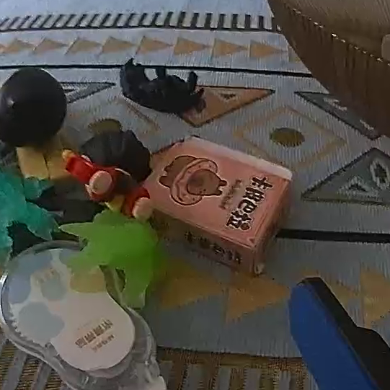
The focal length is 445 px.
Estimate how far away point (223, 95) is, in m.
0.26
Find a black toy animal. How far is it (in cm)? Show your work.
Pixel: (162, 87)
Endpoints: (118, 81), (202, 97)
Apparent size = sqrt((202 - 118)^2 + (97 - 81)^2) = 86 px
True size ≈ 4.8 cm
Depth = focal length * true size / apparent size = 445 * 4.8 / 86 = 24.8 cm
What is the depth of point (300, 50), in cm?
20.0
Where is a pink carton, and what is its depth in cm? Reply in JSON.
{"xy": [219, 205], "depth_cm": 17.0}
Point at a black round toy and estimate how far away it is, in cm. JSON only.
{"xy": [32, 108], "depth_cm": 19.3}
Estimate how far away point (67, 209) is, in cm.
18.0
